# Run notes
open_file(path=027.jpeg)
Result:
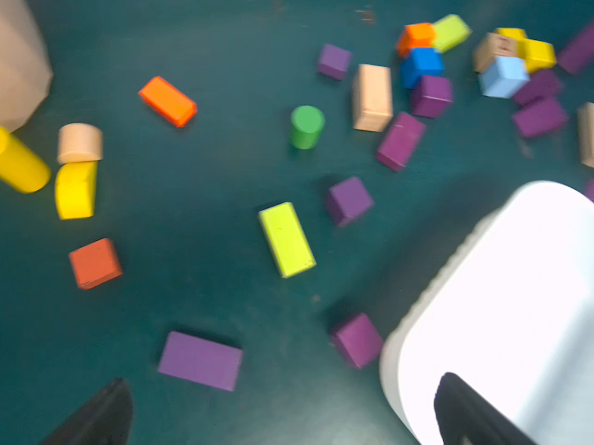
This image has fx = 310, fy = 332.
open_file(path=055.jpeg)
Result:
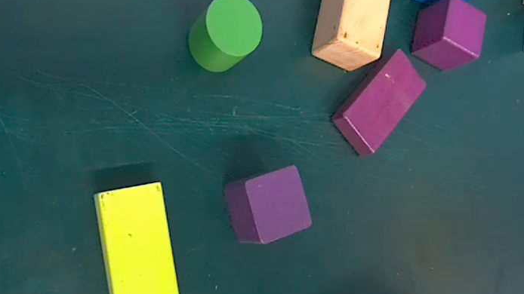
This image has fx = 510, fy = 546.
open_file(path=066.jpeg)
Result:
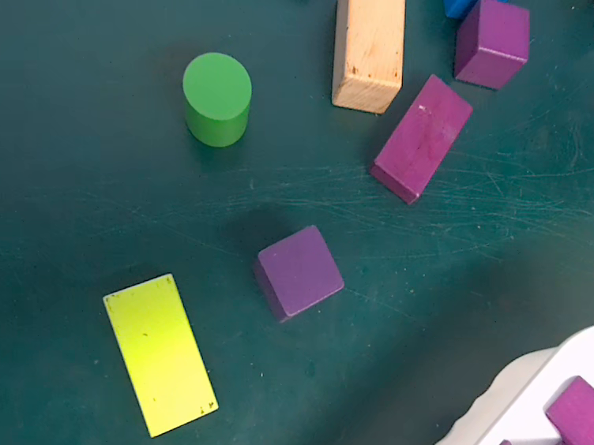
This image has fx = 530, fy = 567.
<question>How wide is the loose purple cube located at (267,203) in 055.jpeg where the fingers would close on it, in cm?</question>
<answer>Approximately 3.8 cm.</answer>
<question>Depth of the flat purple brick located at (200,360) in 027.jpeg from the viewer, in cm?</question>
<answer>It's about 24.2 cm away.</answer>
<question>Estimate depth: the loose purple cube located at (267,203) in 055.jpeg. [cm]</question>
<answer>Depth: 24.1 cm.</answer>
